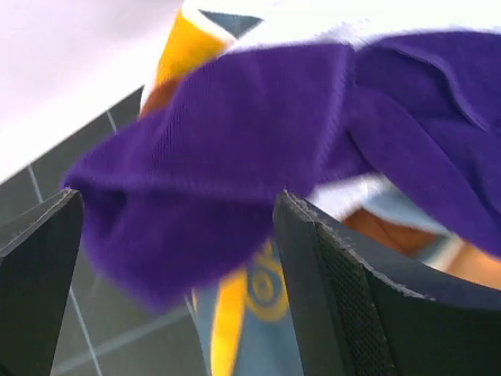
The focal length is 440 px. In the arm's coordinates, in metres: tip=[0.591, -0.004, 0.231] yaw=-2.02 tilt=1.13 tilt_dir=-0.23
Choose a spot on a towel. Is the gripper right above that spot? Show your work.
Towel: pixel (429, 110)
Spot straight below the gripper: (240, 217)
Offset right in the picture: about 0.088 m
Offset up in the picture: about 0.052 m
Picture right, in the arm's axes = (cos(yaw), sin(yaw)) = (cos(-2.02), sin(-2.02)) = (-0.434, -0.901)
Picture up, in the arm's axes = (-sin(yaw), cos(yaw)) = (0.901, -0.434)
Move = offset right * picture right + offset up * picture up = 0.088 * (-0.434, -0.901) + 0.052 * (0.901, -0.434) = (0.009, -0.102) m
New position = tip + move = (0.591, -0.004) + (0.009, -0.102) = (0.600, -0.106) m
Distance to move = sqrt(0.009^2 + (-0.102)^2) = 0.102 m
Lined up (within 0.02 m)? 0.102 >= 0.02, so no
